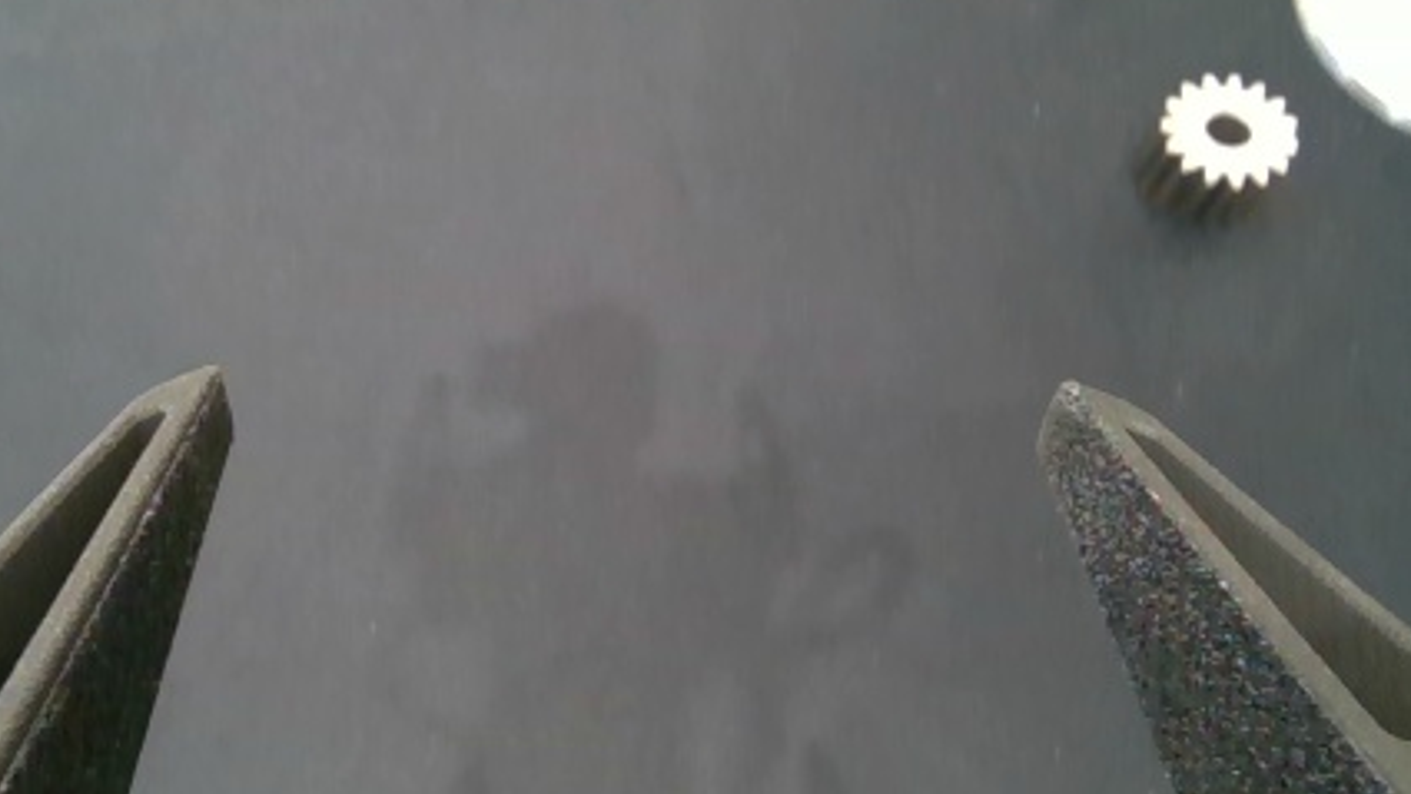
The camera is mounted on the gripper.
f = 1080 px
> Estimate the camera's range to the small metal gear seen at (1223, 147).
Around 36.5 cm.
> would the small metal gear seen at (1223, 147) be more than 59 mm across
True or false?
False.
